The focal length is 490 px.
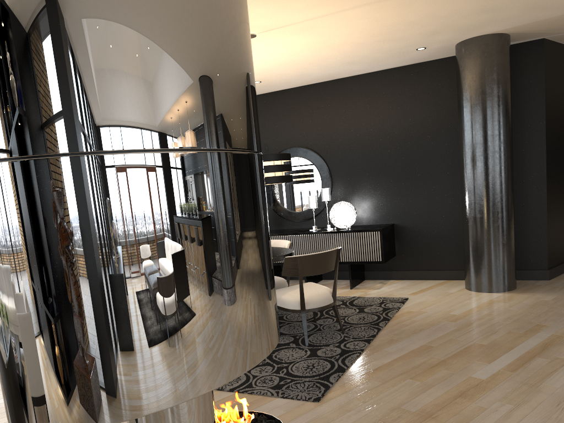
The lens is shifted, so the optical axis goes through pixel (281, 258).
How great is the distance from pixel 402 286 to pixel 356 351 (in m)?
2.42

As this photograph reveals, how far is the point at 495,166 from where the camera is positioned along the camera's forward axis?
5.20 meters

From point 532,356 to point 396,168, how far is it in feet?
11.1

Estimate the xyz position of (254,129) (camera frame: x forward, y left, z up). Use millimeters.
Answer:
(1406, 80, 373)

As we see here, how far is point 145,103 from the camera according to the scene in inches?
41.8

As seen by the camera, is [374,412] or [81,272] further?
[374,412]

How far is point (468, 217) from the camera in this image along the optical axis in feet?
17.9

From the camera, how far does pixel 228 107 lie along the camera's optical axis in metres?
1.26

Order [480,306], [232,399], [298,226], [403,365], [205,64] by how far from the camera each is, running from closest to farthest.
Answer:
1. [205,64]
2. [232,399]
3. [403,365]
4. [480,306]
5. [298,226]

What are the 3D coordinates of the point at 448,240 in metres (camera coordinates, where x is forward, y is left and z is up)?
(6.19, -2.11, 0.23)

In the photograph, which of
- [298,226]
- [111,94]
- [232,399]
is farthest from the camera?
[298,226]

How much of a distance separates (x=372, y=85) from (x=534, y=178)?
7.50 feet

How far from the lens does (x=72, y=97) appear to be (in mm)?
987

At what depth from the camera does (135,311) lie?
1.08m

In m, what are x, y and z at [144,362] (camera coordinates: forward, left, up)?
(1.10, 0.31, -0.24)

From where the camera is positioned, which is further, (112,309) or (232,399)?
(232,399)

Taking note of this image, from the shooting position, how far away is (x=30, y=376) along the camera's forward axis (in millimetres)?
1051

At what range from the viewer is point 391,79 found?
6.16 metres

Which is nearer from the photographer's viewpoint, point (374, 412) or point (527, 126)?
point (374, 412)

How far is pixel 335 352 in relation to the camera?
3.95 m

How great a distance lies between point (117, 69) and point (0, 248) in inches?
17.6

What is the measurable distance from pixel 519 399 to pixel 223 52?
105 inches

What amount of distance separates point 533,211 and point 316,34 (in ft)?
10.7
